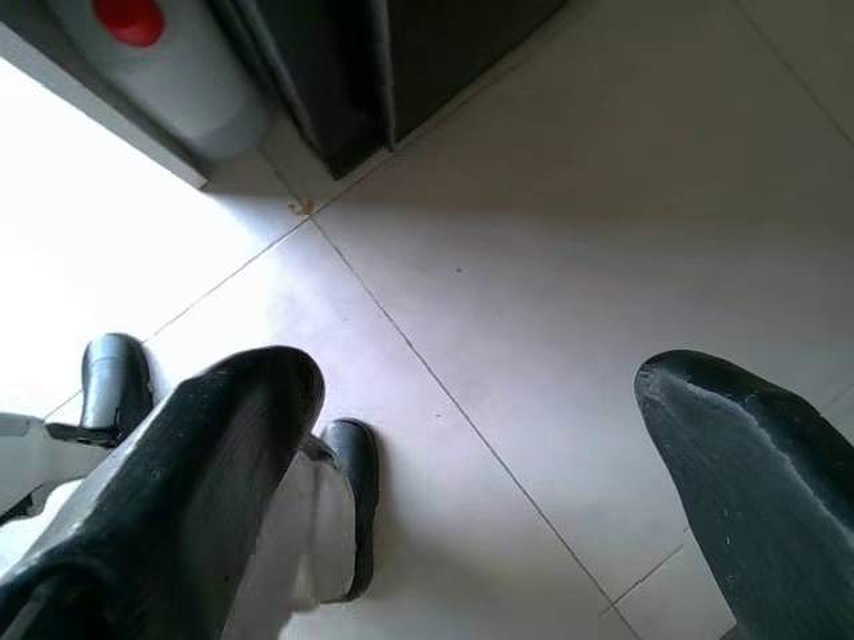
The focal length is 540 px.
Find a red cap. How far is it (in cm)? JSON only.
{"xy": [135, 23], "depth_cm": 40.4}
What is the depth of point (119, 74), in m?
0.42
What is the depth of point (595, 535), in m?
0.63
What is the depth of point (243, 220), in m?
0.62
